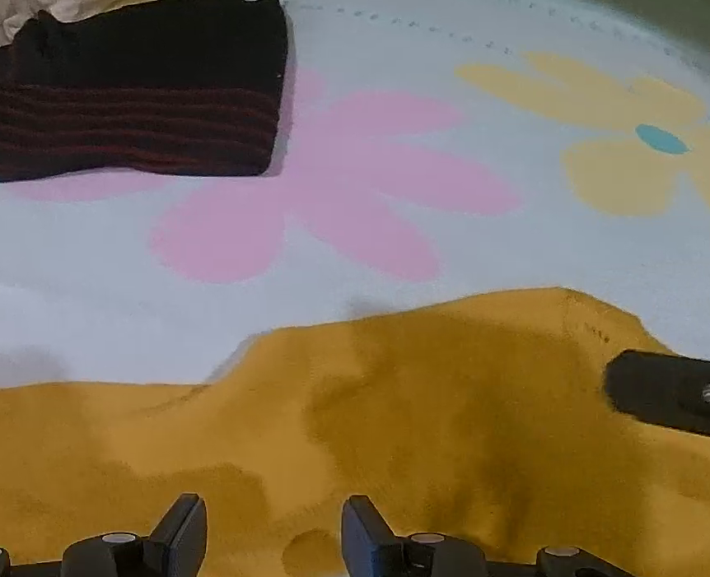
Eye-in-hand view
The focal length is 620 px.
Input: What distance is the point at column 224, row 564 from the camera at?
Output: 19.3cm
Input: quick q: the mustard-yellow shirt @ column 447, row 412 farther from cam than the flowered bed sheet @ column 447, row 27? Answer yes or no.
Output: no
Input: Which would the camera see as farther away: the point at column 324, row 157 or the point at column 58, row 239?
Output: the point at column 324, row 157
